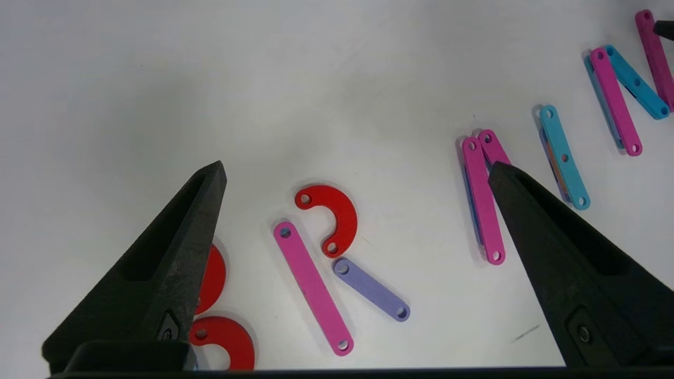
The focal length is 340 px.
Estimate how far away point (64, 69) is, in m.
0.278
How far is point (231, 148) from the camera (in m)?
0.300
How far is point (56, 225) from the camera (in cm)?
26.9
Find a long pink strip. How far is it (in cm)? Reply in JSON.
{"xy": [474, 156], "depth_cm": 33.8}
